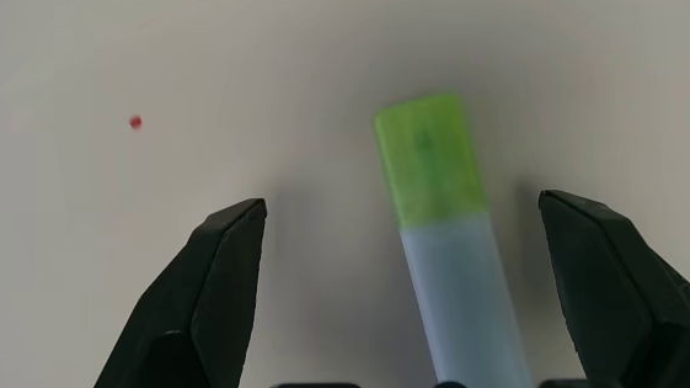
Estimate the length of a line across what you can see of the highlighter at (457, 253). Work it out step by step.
Real size ≈ 2.5 cm
Edges: (408, 266), (495, 244)
Size in pixels = √((495 − 408)² + (266 − 244)²) = 90 px
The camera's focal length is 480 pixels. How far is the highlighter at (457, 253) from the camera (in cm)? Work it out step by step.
Distance = focal length × real size ÷ size in pixels = 480 × 2.5 ÷ 90 = 13.3 cm
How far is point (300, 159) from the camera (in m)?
0.15
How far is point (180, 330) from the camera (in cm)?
7.6
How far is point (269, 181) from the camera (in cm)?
14.7
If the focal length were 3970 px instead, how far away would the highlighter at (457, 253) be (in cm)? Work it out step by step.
Distance = focal length × real size ÷ size in pixels = 3970 × 2.5 ÷ 90 = 110.3 cm
